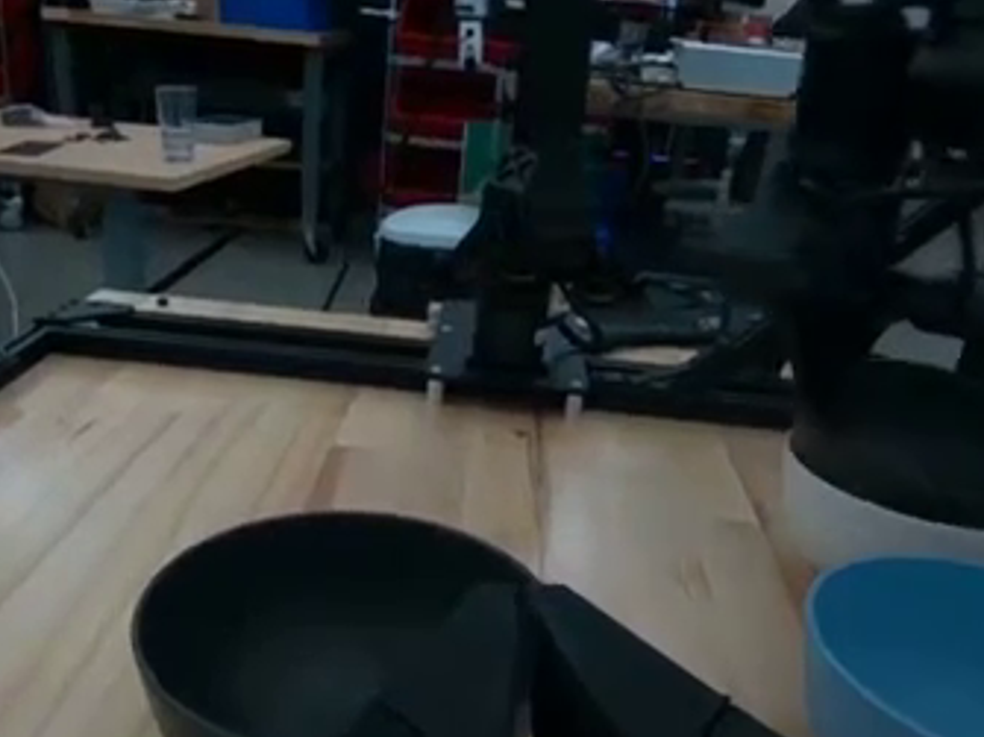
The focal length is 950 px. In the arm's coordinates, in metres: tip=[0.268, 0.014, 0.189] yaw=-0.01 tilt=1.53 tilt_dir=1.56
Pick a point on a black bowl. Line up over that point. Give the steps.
Black bowl: pixel (277, 623)
Going straight down, the gripper lands: below the image
Error right in the image ≈ -0.068 m
Error up in the image ≈ 0.243 m
Image right, in the arm's axes = (cos(yaw), sin(yaw)) = (cos(-0.01), sin(-0.01)) = (1.000, -0.010)
Image up, in the arm's axes = (-sin(yaw), cos(yaw)) = (0.010, 1.000)
Move = error right × image right + error up × image up = -0.068 × (1.000, -0.010) + 0.243 × (0.010, 1.000) = (-0.066, 0.244) m
Target = tip + move = (0.268, 0.014) + (-0.066, 0.244) = (0.202, 0.258) m
Distance to move = √((-0.066)² + 0.244²) = 0.253 m
Lined up already (within 0.02 m)? 0.253 ≥ 0.02, so no
